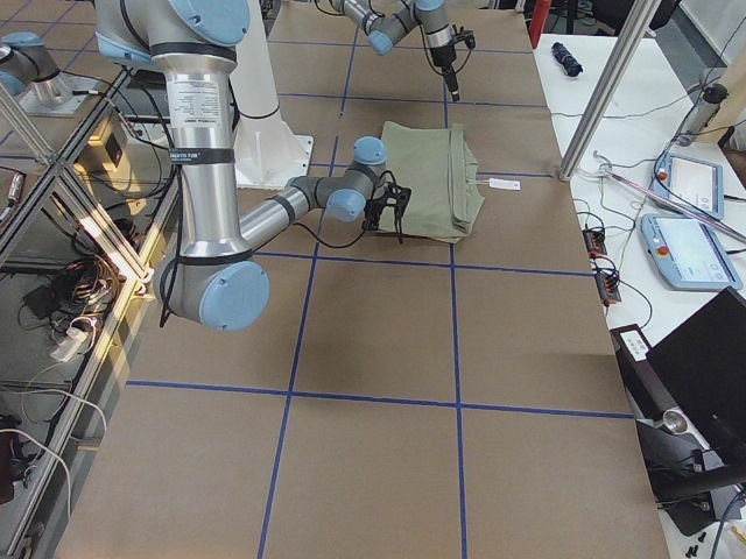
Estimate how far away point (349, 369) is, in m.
1.057
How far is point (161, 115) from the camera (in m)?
0.645
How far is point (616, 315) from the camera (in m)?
1.261
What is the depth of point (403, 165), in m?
1.456
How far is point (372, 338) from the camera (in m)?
1.100
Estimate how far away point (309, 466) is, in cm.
92.8
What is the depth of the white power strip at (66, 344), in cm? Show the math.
Endpoints: (54, 357), (79, 331)
True span ≈ 15.5 cm
Apparent span = √((79 - 54)² + (357 - 331)²) = 36 px
Focal length ≈ 430 px
Depth = focal length · true span / apparent span = 430 · 15.5 / 36 = 185.1 cm
